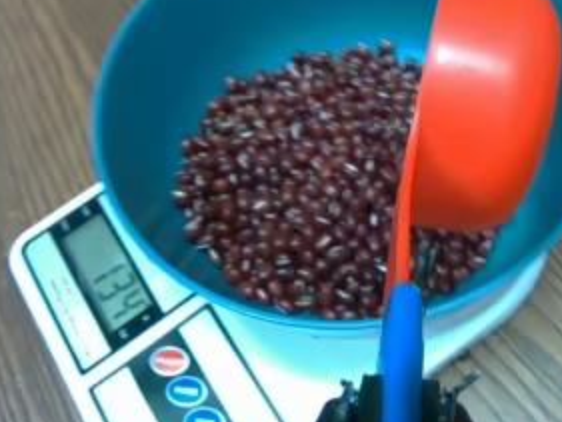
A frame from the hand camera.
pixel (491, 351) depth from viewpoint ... 263 mm
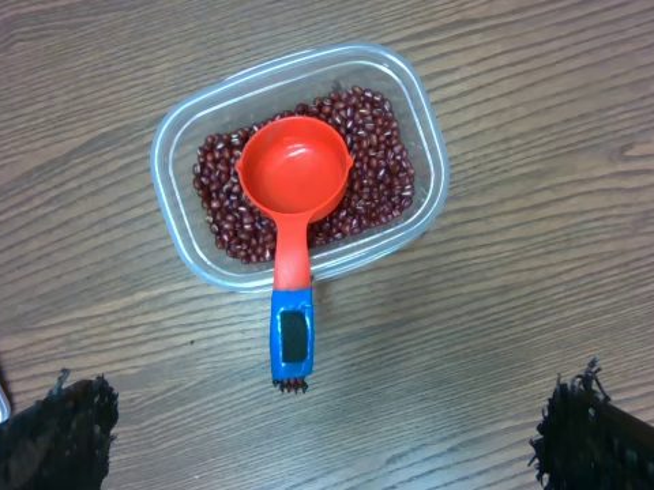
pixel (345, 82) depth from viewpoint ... 266 mm
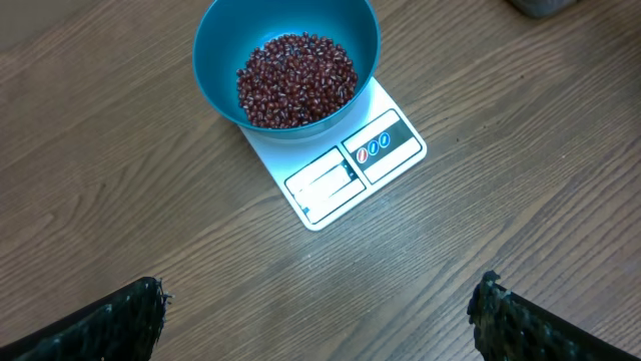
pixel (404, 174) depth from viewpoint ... 352 mm
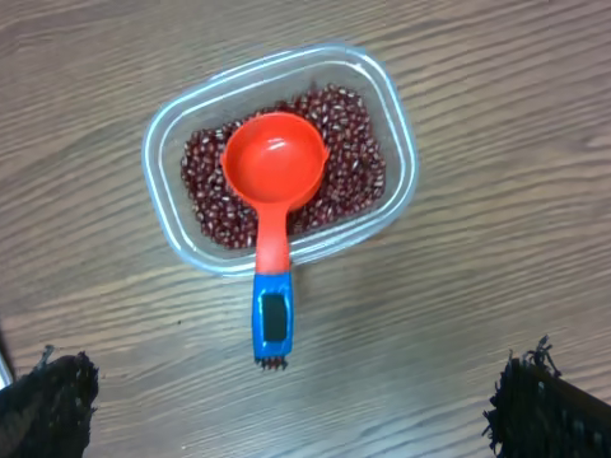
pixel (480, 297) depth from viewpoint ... 314 mm
